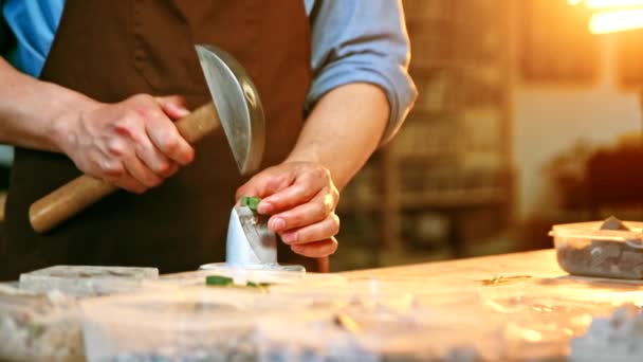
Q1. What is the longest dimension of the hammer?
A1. I make the hammer about 0.26 m.

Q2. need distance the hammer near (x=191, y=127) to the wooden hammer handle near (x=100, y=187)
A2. About 0.13 m.

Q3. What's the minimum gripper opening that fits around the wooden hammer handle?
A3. Just about 0.04 m.

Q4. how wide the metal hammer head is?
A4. 0.04 m or so.

